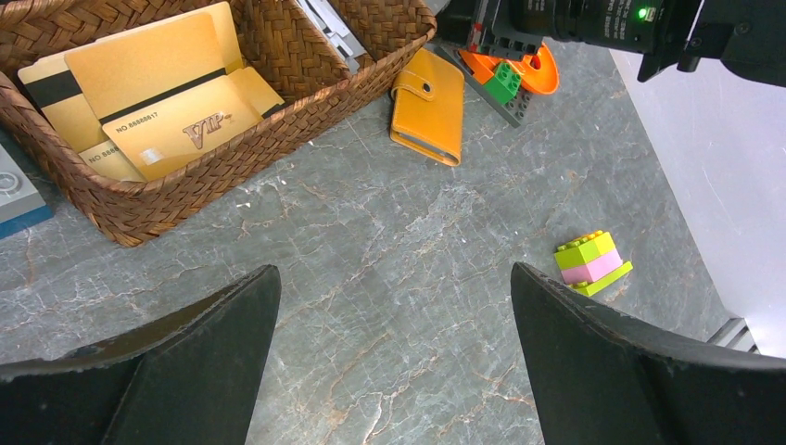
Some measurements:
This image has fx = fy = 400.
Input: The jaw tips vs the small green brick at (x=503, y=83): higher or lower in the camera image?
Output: Lower
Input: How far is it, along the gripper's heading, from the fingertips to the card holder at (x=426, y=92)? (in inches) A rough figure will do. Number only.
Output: 10
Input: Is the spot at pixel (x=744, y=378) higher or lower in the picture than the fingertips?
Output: Lower
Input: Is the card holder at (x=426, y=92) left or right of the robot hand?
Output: right
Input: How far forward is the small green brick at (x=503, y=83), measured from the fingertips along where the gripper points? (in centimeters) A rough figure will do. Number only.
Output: 30
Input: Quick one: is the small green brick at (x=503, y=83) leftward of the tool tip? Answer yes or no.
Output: No
